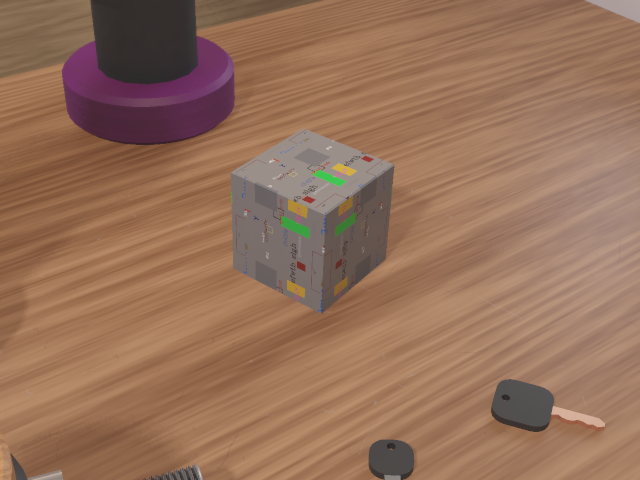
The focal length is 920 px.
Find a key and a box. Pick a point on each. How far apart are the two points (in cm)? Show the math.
Key: at (533, 408), depth ≈ 43.3 cm
Box: at (311, 217), depth ≈ 45.7 cm
Offset in the image plane ≈ 13.8 cm
Depth offset = 45.7 - 43.3 = 2.4 cm
Straight-line distance = √(offset in the image plane² + depth offset²) = √(13.8² + 2.4²) = 14.0 cm
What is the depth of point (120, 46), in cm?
60.8
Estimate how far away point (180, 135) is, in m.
0.624
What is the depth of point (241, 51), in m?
0.752
